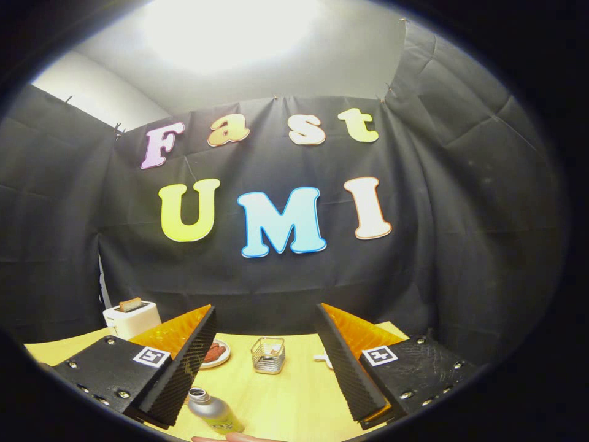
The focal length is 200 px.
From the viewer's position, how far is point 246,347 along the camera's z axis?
0.53 meters

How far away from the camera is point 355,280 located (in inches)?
29.35

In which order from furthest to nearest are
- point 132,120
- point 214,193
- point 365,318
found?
point 132,120, point 214,193, point 365,318

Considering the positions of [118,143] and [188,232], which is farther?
[118,143]

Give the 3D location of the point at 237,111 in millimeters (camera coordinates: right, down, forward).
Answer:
(-297, -727, 960)

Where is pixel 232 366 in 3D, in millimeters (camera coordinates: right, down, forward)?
(-151, 459, 394)

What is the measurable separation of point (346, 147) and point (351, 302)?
789 mm

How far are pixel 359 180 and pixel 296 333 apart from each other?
78.0cm

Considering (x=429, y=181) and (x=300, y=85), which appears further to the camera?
(x=300, y=85)

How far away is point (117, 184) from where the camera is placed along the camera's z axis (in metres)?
0.85

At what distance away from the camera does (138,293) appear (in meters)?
0.72

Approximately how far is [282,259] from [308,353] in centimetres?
41.9

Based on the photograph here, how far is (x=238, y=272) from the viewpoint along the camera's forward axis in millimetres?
759

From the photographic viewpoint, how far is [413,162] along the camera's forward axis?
2.626ft

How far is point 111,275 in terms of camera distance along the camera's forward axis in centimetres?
73.1

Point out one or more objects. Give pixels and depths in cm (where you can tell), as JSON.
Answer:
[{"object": "white toaster", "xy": [132, 318], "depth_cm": 39.0}, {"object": "bright ceiling light", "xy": [230, 27]}, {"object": "bottle", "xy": [213, 412]}, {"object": "white plate", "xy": [216, 354], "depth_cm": 40.1}, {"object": "pale wooden counter", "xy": [292, 399]}, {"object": "small square wire-mesh basket", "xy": [268, 355]}]

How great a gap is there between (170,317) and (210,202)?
0.65 metres

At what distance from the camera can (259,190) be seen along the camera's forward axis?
32.89 inches
